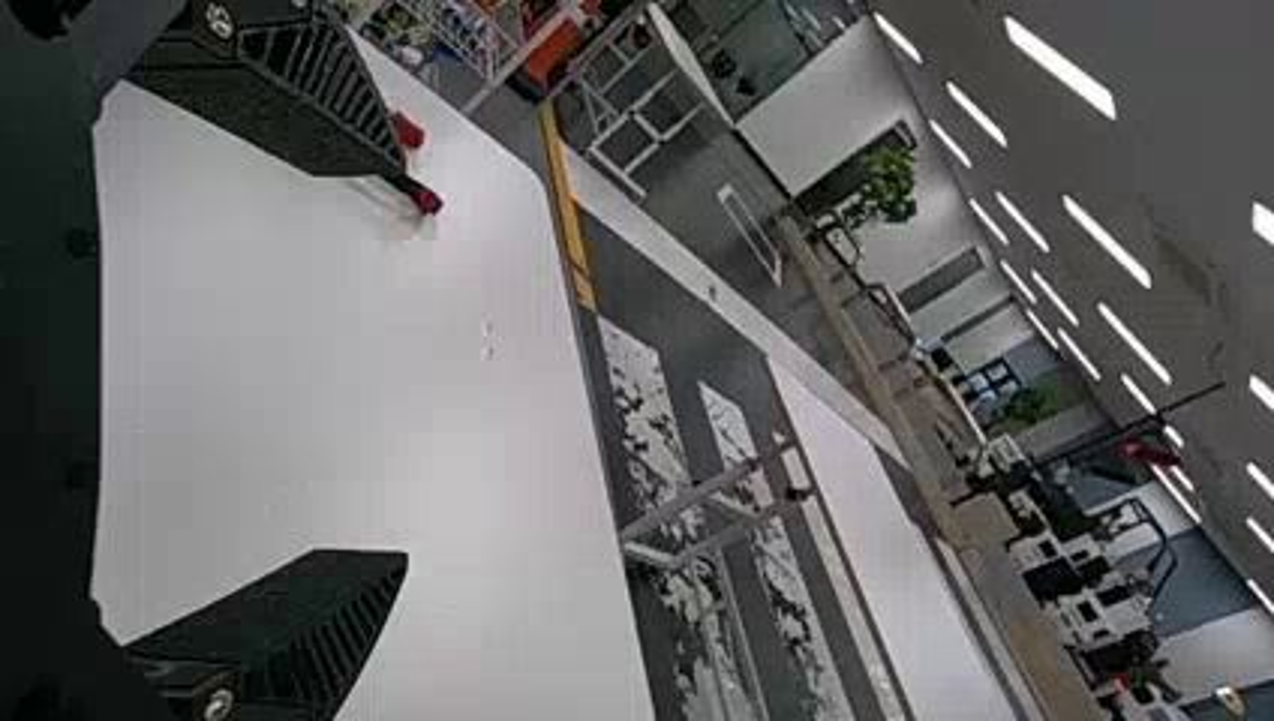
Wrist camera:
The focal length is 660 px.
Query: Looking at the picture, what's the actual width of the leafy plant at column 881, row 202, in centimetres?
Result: roughly 63.0 centimetres
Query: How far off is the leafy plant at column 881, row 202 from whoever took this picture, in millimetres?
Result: roughly 7627 millimetres
